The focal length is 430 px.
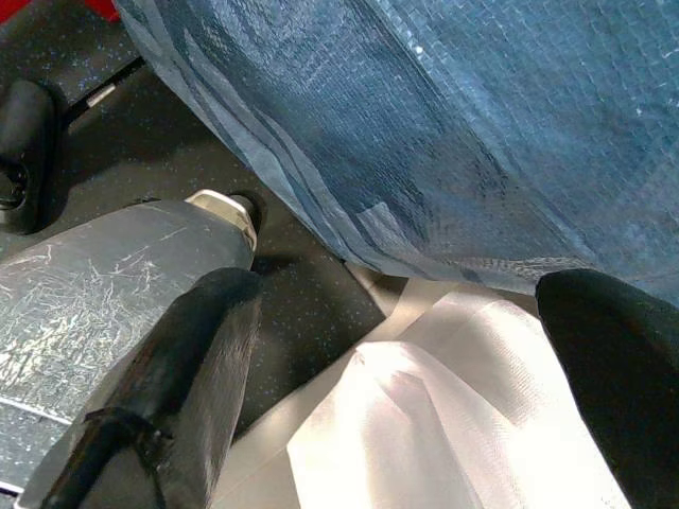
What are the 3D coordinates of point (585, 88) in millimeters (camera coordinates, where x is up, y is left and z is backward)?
(34, -51, -89)

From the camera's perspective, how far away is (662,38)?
76 mm

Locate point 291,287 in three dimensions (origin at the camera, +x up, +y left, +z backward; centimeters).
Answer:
(-5.7, 7.4, -64.7)

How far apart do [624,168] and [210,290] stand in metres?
0.09

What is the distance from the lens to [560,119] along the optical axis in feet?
0.32

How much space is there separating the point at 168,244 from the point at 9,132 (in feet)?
1.72

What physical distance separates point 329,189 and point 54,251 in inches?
5.35

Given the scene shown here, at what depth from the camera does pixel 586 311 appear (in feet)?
0.26

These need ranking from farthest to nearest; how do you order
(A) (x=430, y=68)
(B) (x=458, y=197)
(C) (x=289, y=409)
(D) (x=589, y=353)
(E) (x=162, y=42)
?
(C) (x=289, y=409), (E) (x=162, y=42), (B) (x=458, y=197), (A) (x=430, y=68), (D) (x=589, y=353)

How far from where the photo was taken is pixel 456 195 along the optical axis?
0.476 ft

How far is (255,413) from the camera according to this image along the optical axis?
0.69 metres

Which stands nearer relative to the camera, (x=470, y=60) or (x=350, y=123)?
(x=470, y=60)

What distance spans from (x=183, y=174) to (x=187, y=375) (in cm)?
57.8

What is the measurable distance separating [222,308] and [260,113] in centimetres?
17.0

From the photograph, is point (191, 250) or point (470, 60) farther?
point (191, 250)

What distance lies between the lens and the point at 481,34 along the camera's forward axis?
95 mm

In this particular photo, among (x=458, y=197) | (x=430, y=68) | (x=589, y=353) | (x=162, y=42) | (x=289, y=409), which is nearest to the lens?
(x=589, y=353)

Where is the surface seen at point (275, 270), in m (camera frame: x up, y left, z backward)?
(-0.031, 0.096, -0.637)

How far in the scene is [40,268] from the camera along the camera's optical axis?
0.10 meters

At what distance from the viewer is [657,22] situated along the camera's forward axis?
0.07 meters

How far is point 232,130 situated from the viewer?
0.31 metres

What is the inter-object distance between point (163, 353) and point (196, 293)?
0.02 m
